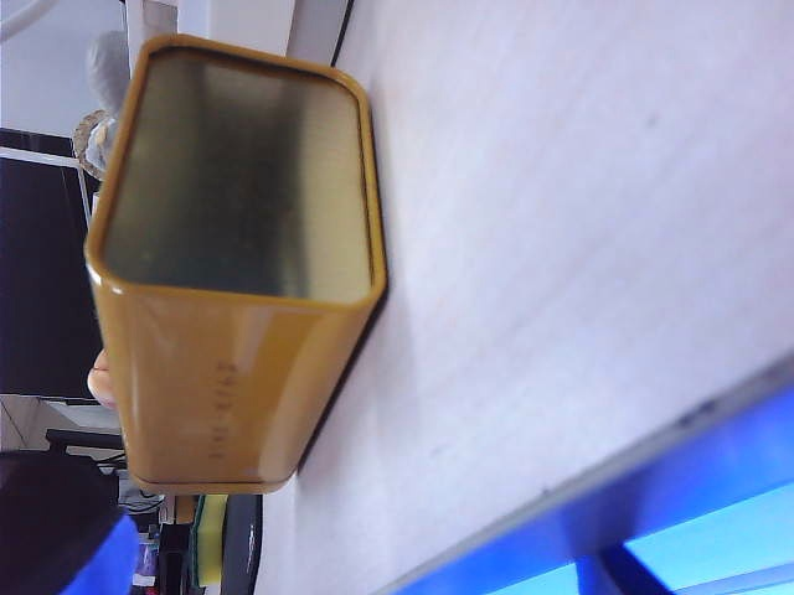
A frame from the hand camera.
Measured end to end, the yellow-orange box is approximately 15.6 centimetres.
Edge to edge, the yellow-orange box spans 6.0 centimetres.
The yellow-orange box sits 11.8 centimetres from the camera.
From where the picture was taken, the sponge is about 63.7 centimetres away.
